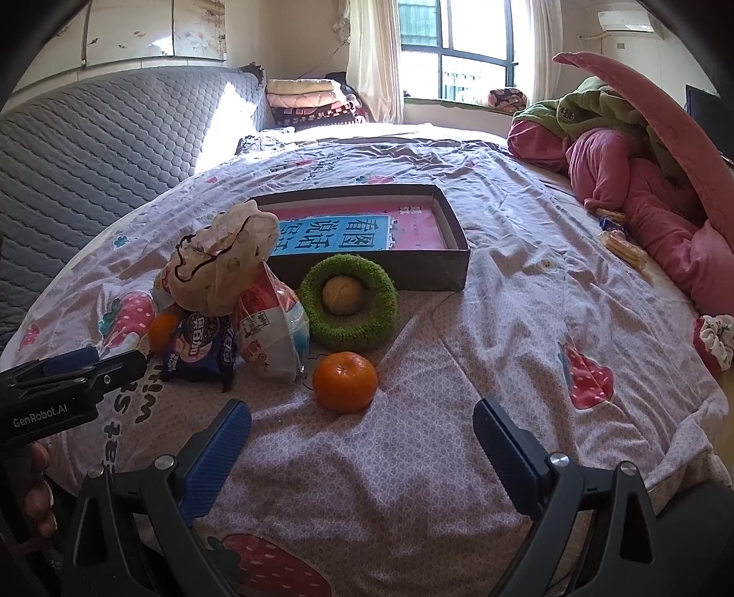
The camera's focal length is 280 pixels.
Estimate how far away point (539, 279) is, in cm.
25.3
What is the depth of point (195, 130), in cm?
83.3
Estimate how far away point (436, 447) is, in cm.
14.0
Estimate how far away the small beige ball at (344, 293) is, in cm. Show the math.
Physical span: about 3.0 cm
Opposite edges: (344, 275), (344, 315)
Apparent span = 315 - 275 = 40 px
Depth = focal length * physical span / apparent span = 280 * 3.0 / 40 = 21.0 cm
